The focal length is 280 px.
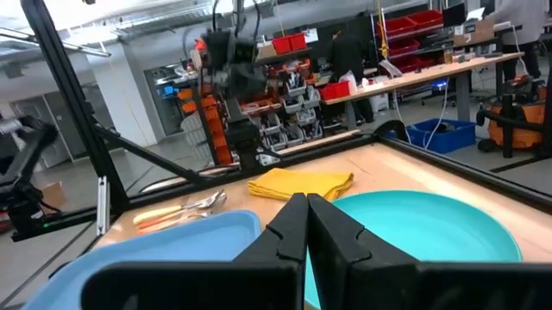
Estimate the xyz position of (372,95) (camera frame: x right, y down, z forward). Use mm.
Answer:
(726, -470, 2129)

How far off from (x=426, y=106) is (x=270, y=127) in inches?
94.49

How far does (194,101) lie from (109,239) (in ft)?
6.664

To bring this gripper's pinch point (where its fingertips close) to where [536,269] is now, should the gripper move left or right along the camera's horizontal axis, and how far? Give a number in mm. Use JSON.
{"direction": "right", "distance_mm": 21}

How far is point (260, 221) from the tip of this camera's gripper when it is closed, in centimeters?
36.3

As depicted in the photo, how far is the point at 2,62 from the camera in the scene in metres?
4.131

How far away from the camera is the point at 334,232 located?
0.070 meters

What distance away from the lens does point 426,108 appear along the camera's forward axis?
137.54 inches

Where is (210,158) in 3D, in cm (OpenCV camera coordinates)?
(-61.8, 1.4, 256.7)

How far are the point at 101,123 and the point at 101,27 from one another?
4.513 metres

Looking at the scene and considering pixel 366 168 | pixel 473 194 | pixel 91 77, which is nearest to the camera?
pixel 473 194

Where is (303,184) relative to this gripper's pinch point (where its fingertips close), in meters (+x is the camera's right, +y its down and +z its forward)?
(0.041, 0.038, 0.450)

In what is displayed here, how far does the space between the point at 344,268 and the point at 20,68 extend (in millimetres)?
5858

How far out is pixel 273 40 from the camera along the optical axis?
2053mm

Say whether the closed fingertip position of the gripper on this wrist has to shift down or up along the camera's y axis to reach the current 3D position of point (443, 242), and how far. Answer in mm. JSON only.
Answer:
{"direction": "down", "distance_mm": 82}

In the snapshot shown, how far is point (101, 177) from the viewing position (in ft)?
2.174

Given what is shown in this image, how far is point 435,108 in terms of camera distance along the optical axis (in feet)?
11.161

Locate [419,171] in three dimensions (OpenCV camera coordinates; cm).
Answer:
(26.9, 2.9, 52.5)

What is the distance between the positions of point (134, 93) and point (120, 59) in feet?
1.848

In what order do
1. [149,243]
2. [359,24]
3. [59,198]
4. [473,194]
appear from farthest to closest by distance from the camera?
[359,24]
[59,198]
[149,243]
[473,194]

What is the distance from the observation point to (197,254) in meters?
0.441

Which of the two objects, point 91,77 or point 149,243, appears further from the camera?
point 91,77

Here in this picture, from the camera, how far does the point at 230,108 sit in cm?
69.2

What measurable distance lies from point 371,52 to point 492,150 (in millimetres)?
2119

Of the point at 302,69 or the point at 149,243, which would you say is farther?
the point at 302,69

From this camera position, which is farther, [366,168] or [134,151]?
[134,151]

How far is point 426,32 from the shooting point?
12.088 ft
